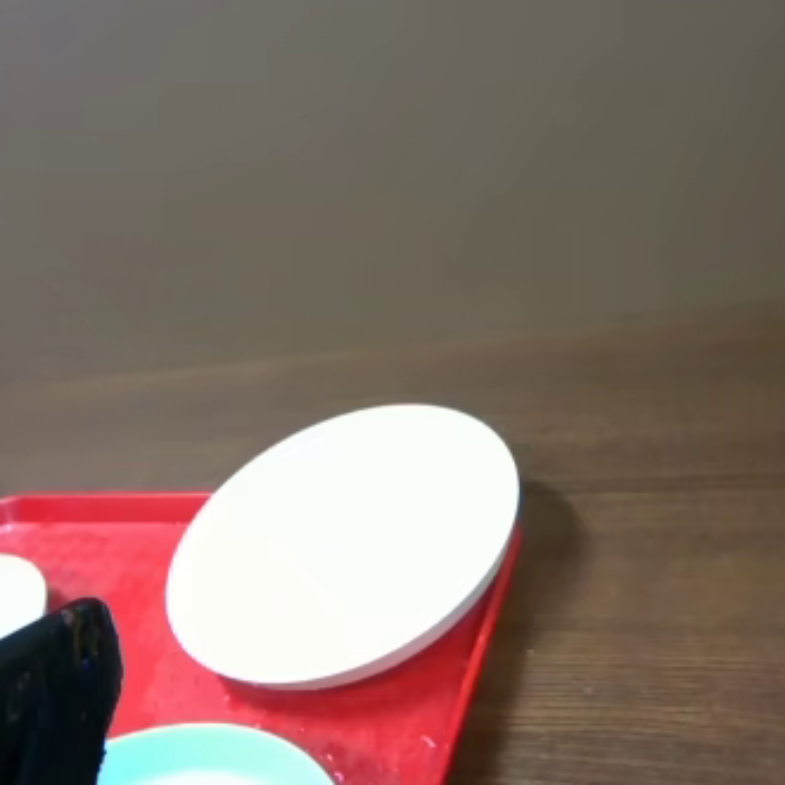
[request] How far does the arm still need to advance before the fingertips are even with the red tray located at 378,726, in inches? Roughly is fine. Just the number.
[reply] 6
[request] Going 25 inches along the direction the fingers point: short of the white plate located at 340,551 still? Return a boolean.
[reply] False
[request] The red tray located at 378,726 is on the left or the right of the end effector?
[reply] left
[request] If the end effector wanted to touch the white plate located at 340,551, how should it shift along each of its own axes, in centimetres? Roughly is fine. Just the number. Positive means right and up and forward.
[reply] [-8, -20, 26]
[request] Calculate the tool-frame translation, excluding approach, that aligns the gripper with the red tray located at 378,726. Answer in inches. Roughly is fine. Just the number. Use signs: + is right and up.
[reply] [-2, -8]
